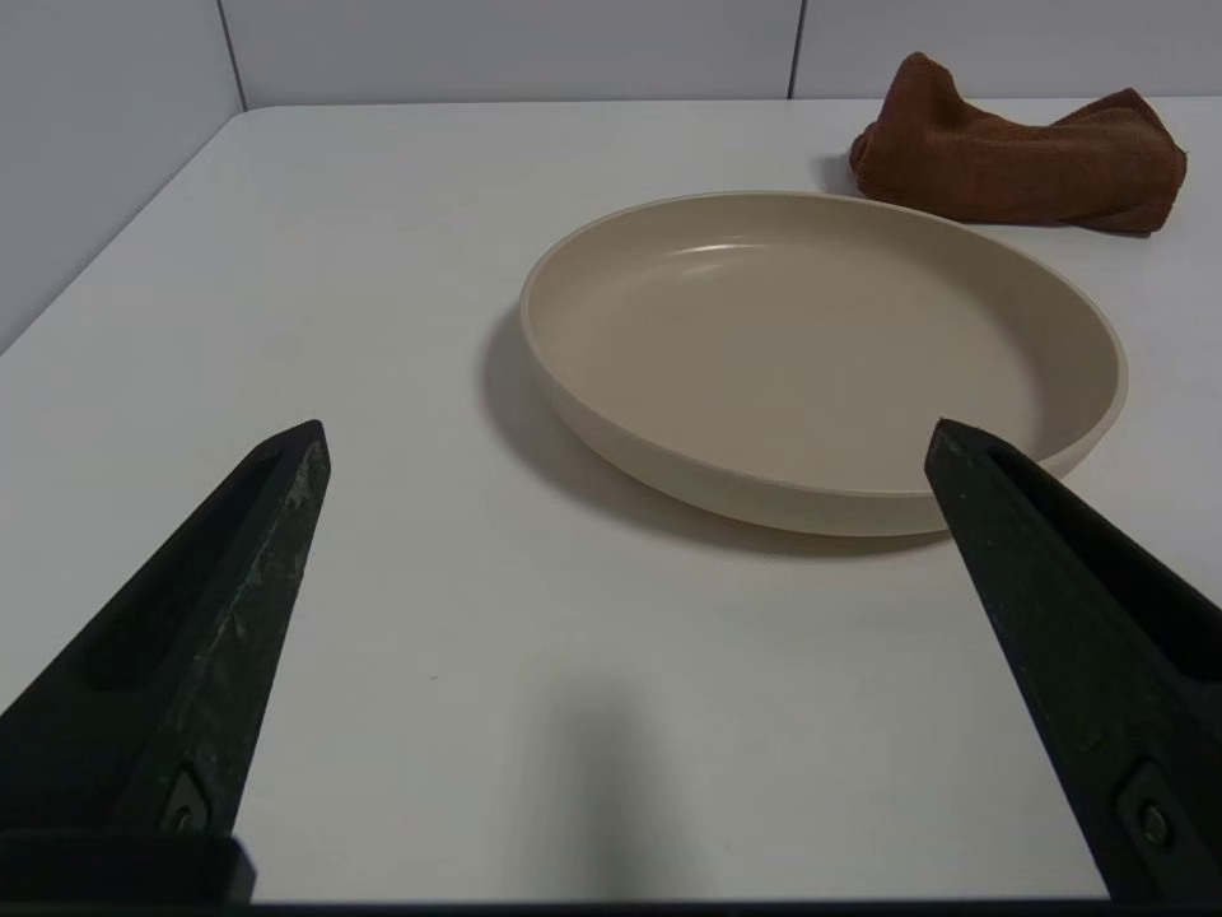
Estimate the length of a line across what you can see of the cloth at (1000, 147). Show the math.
True span: about 15.1 cm
Opposite edges: (868, 125), (1184, 179)
Apparent span = sqrt((1184 - 868)^2 + (179 - 125)^2) = 321 px
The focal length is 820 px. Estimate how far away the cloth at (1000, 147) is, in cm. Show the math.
Distance from the camera = focal length * true span / apparent span = 820 * 15.1 / 321 = 38.6 cm
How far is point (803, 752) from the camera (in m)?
0.212
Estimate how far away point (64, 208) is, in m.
0.389
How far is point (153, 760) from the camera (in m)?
0.068
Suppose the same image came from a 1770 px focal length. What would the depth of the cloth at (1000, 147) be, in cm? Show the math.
Distance from the camera = focal length * true span / apparent span = 1770 * 15.1 / 321 = 83.3 cm
